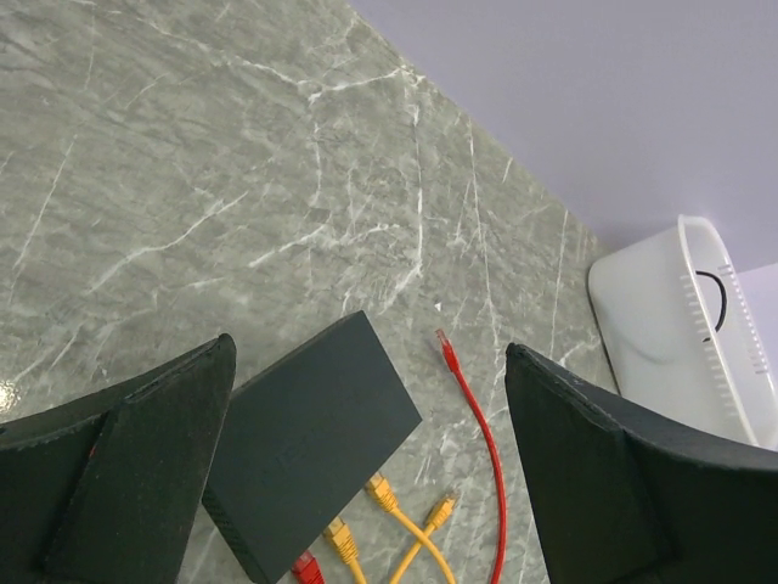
State whether the red connector at (306, 560) appears left or right of the gripper. Return JSON.
Answer: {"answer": "left"}
i need the depth for the red connector at (306, 560)
Answer in centimetres. Return JSON.
Answer: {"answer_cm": 28.6}
